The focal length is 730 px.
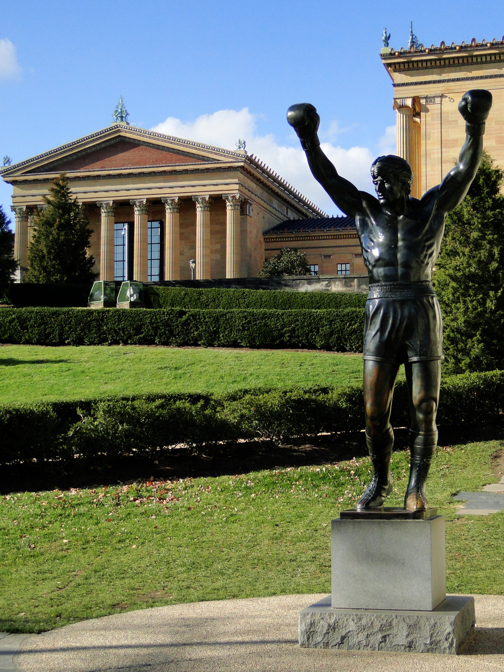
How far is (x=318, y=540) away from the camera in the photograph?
9.22 meters

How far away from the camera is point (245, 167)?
52188 mm

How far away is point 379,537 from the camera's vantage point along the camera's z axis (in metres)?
5.04

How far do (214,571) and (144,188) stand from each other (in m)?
48.1

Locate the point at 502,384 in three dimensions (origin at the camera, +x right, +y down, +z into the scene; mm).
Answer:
(5287, 1018, 15359)

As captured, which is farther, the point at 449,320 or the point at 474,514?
the point at 449,320

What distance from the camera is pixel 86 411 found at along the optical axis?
13211 mm

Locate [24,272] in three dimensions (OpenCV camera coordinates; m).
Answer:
(-16.14, -4.48, 51.62)

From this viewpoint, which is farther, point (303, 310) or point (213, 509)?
point (303, 310)

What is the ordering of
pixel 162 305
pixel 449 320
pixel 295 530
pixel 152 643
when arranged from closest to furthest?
pixel 152 643
pixel 295 530
pixel 449 320
pixel 162 305

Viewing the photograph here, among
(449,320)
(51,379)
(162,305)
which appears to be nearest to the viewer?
(449,320)

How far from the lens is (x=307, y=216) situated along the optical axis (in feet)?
240

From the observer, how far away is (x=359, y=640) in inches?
192

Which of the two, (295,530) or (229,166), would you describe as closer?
(295,530)

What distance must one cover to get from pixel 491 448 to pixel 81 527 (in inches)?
310

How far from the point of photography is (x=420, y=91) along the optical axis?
37.9 metres

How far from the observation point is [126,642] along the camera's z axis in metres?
5.28

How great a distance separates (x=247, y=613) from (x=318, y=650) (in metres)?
1.27

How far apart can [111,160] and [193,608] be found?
51363 millimetres

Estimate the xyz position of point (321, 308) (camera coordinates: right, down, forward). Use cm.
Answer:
(297, -119, 3116)

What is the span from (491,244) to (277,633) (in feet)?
46.4

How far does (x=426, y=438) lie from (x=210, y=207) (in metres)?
51.2

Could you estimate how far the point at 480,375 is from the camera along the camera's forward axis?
15.4 metres
